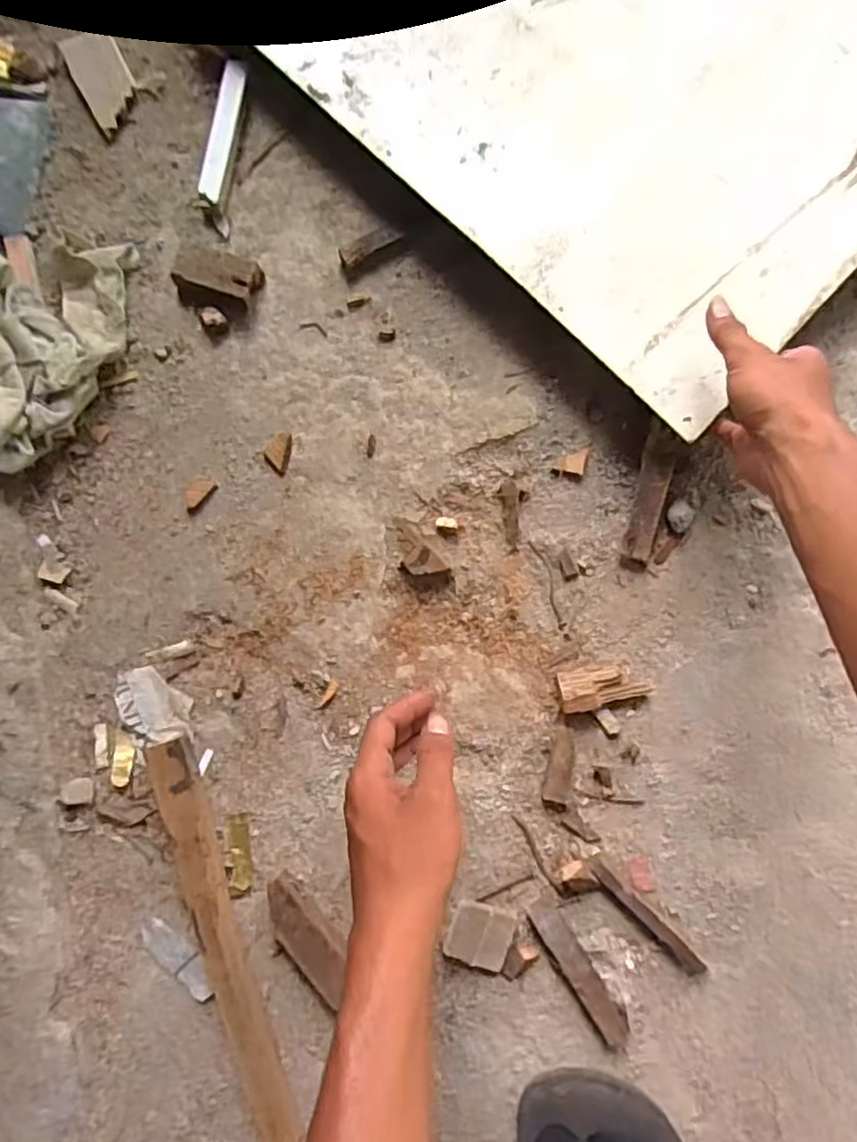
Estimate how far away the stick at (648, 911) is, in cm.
52.1
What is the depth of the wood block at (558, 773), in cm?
53.0
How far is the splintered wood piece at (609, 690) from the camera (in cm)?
52.8
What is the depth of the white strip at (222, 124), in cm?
54.2
